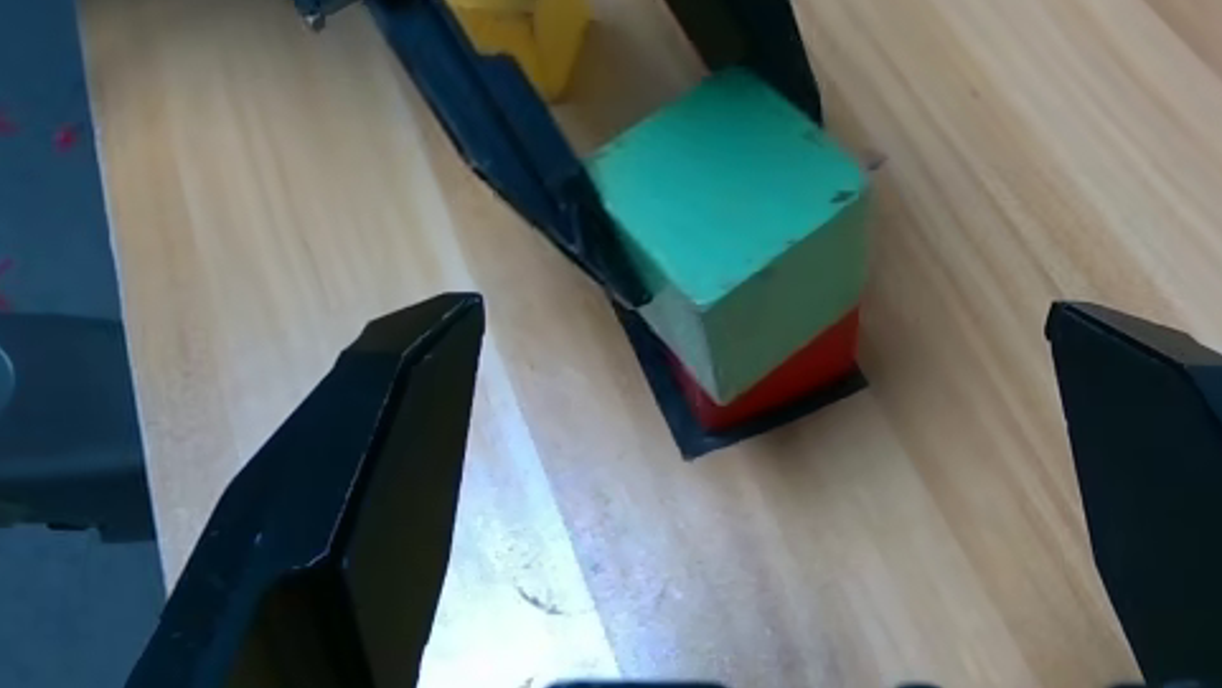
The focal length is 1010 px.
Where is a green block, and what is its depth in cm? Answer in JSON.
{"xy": [738, 206], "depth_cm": 18.3}
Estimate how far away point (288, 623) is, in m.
0.077
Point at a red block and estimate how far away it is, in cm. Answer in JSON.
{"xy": [801, 384], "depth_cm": 24.1}
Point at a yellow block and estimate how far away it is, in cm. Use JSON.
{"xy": [524, 11], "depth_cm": 26.8}
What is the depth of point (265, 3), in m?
0.329
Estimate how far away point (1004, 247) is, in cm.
26.5
